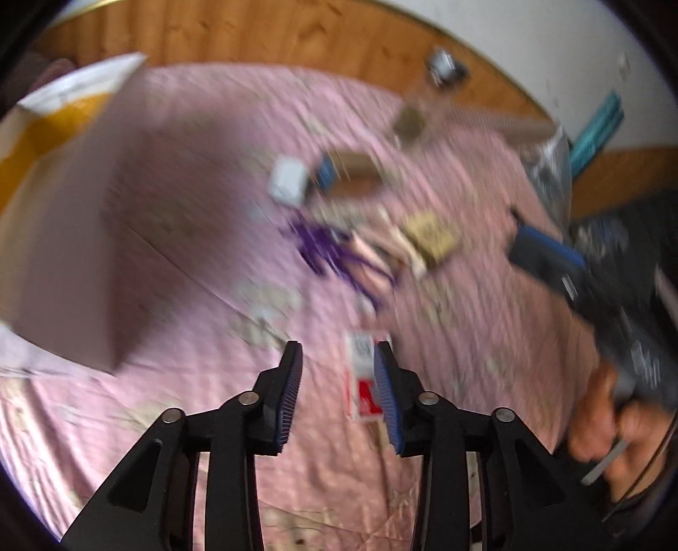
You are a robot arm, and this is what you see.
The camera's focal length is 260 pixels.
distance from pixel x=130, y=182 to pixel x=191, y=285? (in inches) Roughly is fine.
Estimated: 6 in.
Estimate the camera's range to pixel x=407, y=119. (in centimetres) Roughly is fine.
Estimated at 35 cm.
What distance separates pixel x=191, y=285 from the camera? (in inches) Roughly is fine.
7 in.
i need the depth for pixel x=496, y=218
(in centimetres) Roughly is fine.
Pixel x=496, y=218 sits about 40 cm away.
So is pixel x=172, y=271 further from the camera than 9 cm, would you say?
Yes
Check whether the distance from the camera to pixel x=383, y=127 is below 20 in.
Yes
